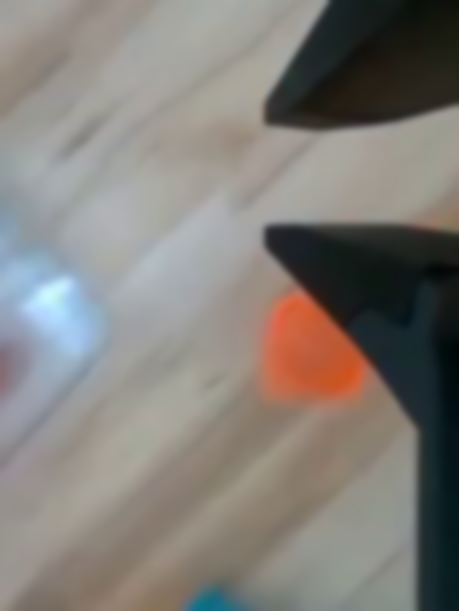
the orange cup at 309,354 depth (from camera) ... 14 inches
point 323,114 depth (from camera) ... 4 inches
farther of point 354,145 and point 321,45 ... point 354,145
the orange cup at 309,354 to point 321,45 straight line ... 11 inches
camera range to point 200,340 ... 15 inches
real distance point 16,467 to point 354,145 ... 11 inches
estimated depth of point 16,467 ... 15 inches
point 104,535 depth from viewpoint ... 15 inches
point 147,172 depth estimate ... 15 inches
